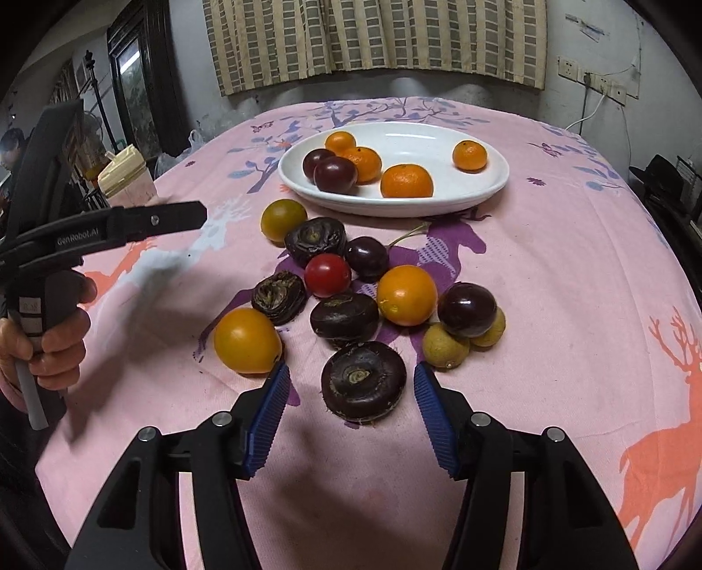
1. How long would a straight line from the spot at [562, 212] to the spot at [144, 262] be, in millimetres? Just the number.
473
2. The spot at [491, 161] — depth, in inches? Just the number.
10
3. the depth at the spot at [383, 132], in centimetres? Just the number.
35
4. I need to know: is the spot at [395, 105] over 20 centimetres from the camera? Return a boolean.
True
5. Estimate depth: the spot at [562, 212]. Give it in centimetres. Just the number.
21
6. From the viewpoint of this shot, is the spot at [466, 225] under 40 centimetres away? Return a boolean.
True
